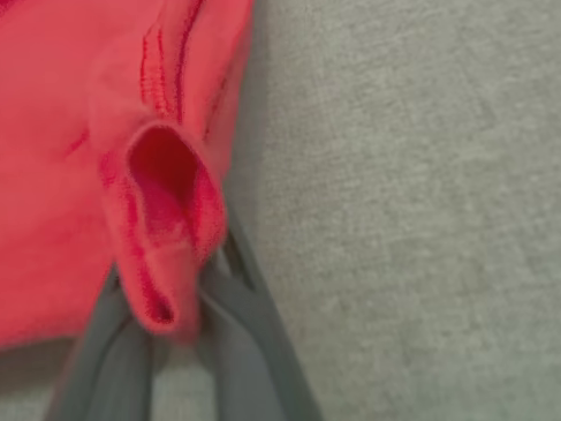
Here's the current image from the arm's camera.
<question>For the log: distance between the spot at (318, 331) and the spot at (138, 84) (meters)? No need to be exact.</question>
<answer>0.07 meters</answer>
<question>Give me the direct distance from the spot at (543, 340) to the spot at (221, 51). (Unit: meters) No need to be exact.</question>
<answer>0.11 meters</answer>
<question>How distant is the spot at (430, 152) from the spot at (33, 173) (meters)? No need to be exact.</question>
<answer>0.11 meters</answer>
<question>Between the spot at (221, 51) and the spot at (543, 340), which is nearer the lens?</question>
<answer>the spot at (543, 340)</answer>
